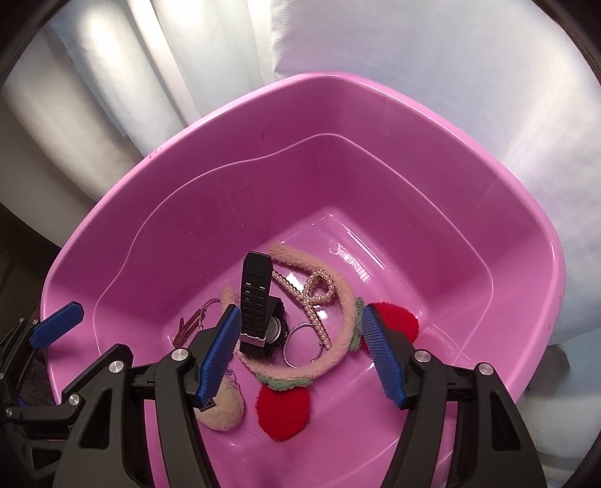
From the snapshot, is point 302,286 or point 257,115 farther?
point 302,286

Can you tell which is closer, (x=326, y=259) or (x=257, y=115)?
(x=257, y=115)

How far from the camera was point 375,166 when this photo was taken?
19.1cm

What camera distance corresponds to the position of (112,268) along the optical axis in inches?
6.40

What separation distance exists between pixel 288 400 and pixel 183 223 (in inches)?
7.80

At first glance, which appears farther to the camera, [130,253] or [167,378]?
[130,253]

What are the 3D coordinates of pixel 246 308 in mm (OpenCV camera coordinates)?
(-43, 41, 174)

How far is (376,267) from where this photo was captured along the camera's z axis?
10.63 inches

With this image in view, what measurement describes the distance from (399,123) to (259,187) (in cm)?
14.3

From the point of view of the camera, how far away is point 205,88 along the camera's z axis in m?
0.286

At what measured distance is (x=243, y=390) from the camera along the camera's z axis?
231 mm

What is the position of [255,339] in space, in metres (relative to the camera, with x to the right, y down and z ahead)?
(-0.040, 0.072, 0.189)

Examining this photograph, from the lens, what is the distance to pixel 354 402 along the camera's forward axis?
0.191 metres

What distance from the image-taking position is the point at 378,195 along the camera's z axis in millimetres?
214

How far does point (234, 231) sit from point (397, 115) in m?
0.194

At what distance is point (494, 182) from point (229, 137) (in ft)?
0.632

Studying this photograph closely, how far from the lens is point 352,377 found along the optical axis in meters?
0.223

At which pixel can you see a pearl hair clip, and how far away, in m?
(314, 297), 0.237 m
